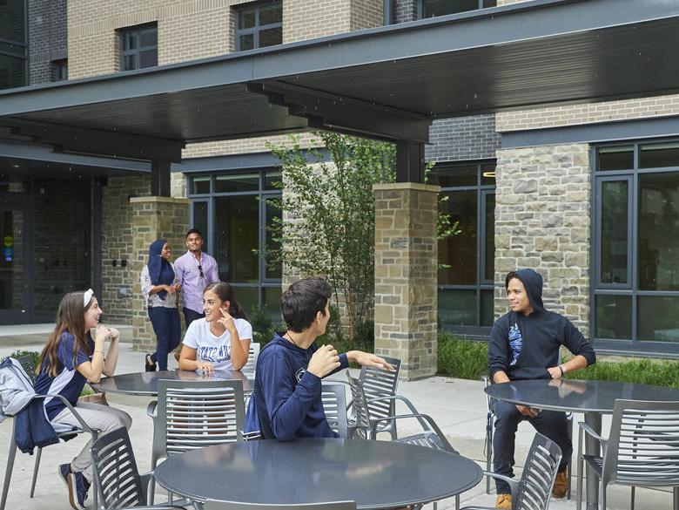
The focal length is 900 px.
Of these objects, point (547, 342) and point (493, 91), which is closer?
point (547, 342)

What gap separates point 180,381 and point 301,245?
34.7 feet

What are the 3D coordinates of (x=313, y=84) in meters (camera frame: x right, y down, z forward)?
(-0.29, -1.90, 10.05)

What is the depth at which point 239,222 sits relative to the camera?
63.7 ft

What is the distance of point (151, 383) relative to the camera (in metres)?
6.21

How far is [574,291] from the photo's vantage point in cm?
1430

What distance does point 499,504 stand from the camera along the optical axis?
5.76 m

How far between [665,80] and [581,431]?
5.52 m

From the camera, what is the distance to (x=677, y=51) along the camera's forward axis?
8383 millimetres

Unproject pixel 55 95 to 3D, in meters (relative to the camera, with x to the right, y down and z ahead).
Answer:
(-3.65, -2.04, 11.59)

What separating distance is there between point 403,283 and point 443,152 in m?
5.31

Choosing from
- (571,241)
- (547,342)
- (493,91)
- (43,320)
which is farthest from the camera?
(43,320)

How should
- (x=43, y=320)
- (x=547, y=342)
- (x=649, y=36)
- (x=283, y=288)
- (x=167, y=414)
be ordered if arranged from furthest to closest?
(x=43, y=320), (x=283, y=288), (x=649, y=36), (x=547, y=342), (x=167, y=414)

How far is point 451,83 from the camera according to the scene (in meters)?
9.86

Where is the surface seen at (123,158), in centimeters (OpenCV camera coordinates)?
(-340, -152, 1421)

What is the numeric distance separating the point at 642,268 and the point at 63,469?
10782 millimetres

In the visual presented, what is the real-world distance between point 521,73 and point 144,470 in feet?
18.0

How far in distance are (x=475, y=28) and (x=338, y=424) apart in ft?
14.9

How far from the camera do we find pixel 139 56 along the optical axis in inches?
827

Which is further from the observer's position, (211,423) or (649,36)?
(649,36)

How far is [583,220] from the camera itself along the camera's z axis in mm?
14250

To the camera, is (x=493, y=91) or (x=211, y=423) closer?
(x=211, y=423)

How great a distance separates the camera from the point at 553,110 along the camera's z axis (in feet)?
47.8
